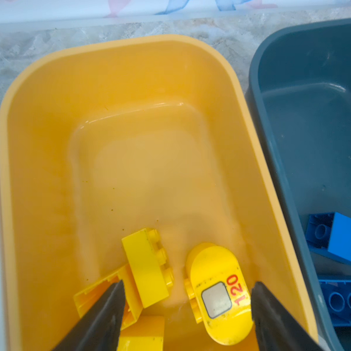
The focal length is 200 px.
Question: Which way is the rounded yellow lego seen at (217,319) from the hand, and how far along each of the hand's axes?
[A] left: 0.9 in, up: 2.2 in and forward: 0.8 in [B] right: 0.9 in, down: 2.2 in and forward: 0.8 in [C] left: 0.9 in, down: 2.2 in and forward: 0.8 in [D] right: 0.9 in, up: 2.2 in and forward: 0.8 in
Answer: [B] right: 0.9 in, down: 2.2 in and forward: 0.8 in

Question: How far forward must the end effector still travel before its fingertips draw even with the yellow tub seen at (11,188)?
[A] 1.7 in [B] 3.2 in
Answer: [A] 1.7 in

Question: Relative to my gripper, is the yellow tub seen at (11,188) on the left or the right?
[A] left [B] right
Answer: [A] left

